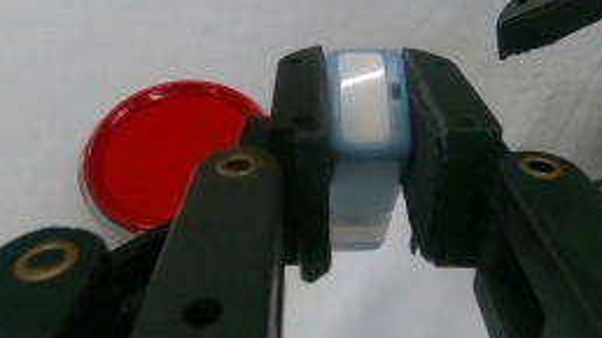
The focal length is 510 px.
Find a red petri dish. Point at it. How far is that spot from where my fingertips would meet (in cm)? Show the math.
Where the fingertips would meet: pixel (349, 118), depth ≈ 10.8 cm
Red petri dish: pixel (176, 122), depth ≈ 21.6 cm
Forward = object depth - fingertip depth = 21.6 - 10.8 = 10.8 cm
Right of the fingertips ≈ -6.9 cm
Down from the fingertips ≈ -0.3 cm
Total distance = √(forward² + right² + down²) = √(10.8² + (-6.9)² + (-0.3)²) = 12.8 cm
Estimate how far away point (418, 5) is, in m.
0.29
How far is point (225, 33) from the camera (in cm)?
26.9
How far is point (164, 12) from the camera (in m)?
0.28
